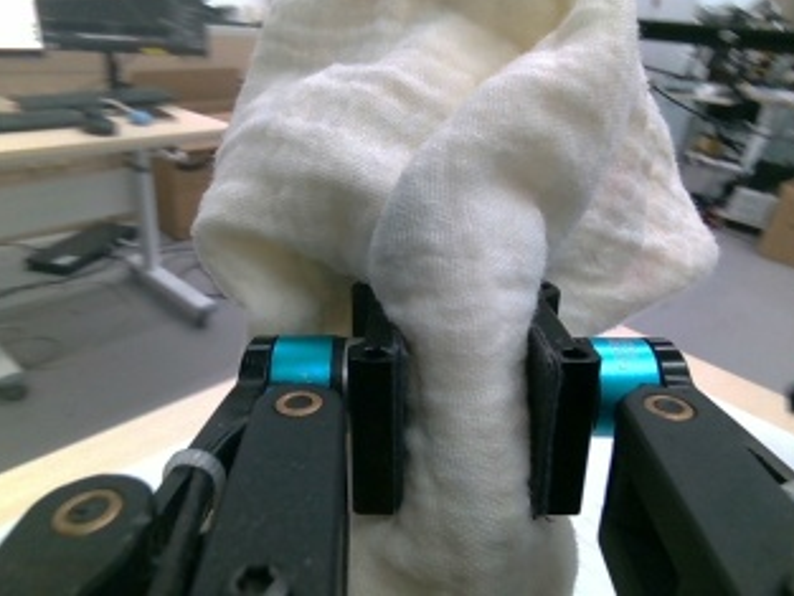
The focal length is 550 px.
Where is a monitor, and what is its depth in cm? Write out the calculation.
Pixel: (110, 19)
Endpoints: (41, 21), (204, 21)
Apparent span = 204 − 41 = 163 px
Real span ≈ 44.4 cm
Distance = focal length × real span / apparent span = 550 × 44.4 / 163 = 149.8 cm
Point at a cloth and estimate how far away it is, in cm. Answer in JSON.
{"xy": [445, 158], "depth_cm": 8.7}
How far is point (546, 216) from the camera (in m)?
0.094
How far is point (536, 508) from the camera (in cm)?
8.4
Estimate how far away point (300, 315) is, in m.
0.119
